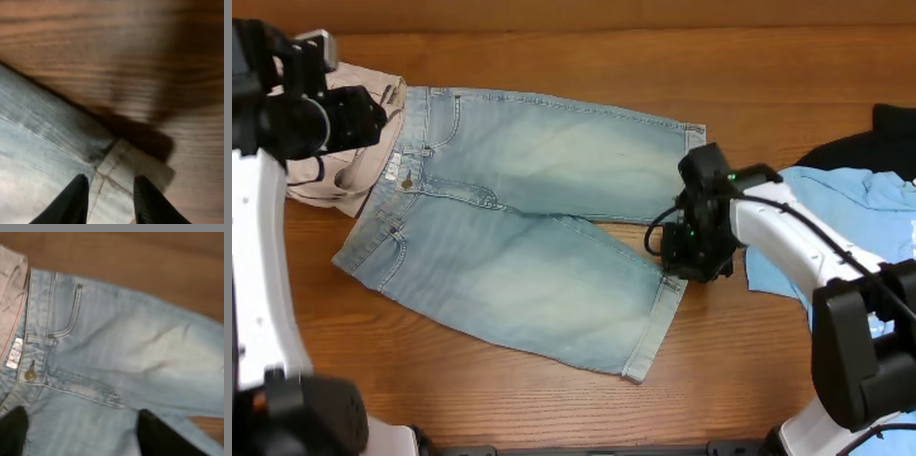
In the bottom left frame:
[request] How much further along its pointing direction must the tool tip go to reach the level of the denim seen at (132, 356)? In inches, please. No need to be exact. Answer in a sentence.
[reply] For the fingertips to be even with the denim seen at (132, 356), the arm must advance 11 in.
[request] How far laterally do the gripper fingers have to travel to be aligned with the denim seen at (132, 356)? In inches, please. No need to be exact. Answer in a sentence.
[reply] Measured sideways from the fingers, the position of the denim seen at (132, 356) is 4 in right.
